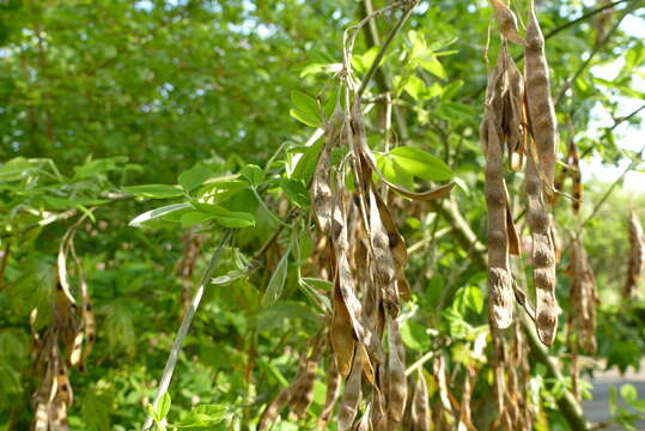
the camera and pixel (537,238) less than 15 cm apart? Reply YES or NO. NO
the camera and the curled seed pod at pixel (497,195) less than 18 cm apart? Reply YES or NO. NO
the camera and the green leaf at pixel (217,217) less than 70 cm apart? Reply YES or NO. YES
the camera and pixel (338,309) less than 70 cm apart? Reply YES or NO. YES
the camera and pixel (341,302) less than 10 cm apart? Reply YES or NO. NO
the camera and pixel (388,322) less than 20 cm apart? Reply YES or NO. NO
